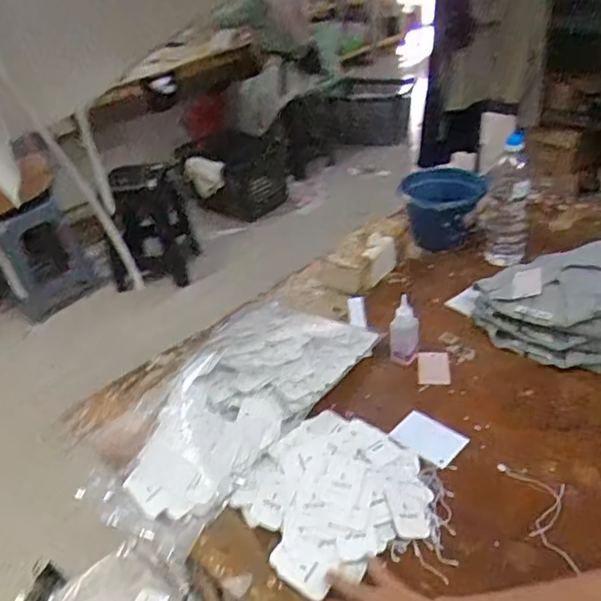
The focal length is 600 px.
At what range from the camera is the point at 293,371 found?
94.4 cm

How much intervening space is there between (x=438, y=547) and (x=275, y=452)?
255 millimetres

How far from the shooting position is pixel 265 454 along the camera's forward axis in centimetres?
86.3

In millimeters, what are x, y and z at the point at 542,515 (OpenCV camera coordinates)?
(309, 275, 763)

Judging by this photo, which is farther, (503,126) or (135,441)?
(503,126)

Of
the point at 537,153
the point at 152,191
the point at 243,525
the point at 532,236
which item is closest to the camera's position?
the point at 243,525

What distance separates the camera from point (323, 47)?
2687 mm

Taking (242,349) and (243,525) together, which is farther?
(242,349)

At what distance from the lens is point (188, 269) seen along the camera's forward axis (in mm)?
2703

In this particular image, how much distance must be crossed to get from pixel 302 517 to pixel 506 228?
30.38 inches

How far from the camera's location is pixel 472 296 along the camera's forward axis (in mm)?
1122

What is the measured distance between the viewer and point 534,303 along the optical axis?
99.7 centimetres

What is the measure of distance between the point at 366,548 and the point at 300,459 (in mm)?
149

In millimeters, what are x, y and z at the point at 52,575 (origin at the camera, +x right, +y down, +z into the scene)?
(-600, 667, 1448)

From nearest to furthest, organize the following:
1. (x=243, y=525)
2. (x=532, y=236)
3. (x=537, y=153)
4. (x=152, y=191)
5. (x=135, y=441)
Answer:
(x=243, y=525) → (x=135, y=441) → (x=532, y=236) → (x=537, y=153) → (x=152, y=191)

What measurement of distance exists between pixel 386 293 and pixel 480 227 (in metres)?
0.25

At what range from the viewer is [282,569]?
727mm

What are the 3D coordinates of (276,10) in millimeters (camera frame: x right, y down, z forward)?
(-97, -1154, 2375)

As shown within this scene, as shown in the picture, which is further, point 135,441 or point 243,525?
point 135,441

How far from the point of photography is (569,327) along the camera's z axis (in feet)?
3.11

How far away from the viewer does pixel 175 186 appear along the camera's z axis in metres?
2.48

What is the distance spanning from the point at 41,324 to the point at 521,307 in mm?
2163

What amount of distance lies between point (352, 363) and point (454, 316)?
253 millimetres
